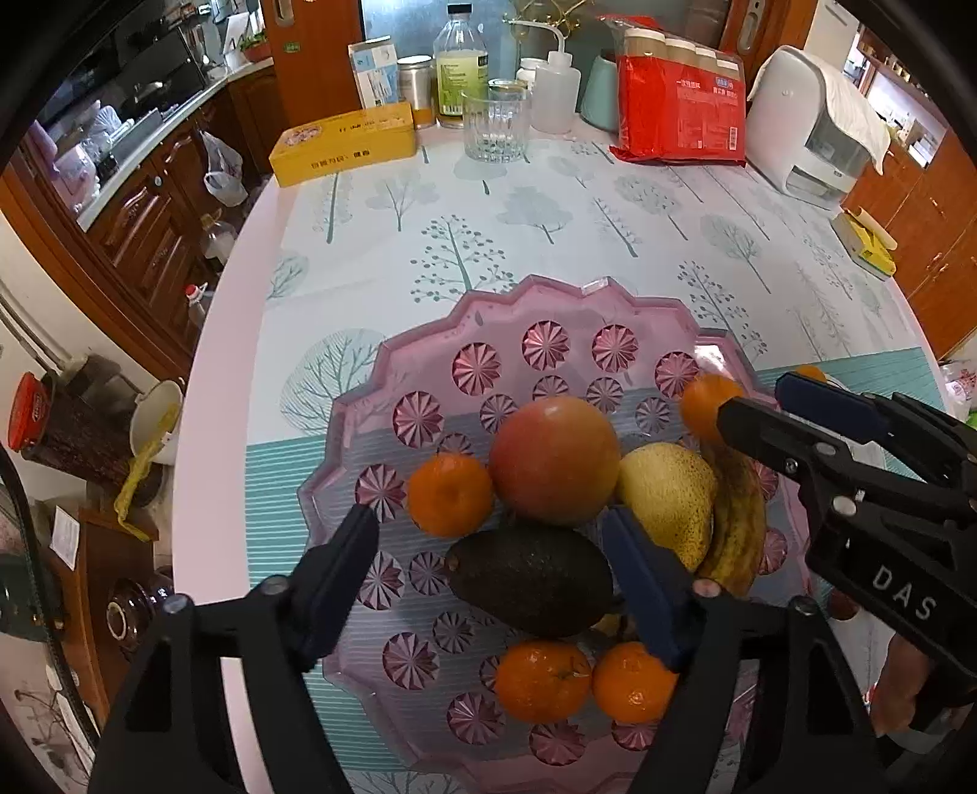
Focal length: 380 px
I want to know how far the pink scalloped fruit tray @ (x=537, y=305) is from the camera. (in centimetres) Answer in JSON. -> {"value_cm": 20.3}
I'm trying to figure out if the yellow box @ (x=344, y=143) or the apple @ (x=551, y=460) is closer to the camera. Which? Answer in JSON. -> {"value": "apple"}
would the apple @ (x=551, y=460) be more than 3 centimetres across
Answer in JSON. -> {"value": true}
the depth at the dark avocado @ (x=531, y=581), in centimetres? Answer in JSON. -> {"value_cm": 15.5}
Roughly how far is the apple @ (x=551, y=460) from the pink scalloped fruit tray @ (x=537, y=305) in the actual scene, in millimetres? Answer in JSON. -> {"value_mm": 91}
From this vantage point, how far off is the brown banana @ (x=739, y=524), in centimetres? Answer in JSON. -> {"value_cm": 15.8}
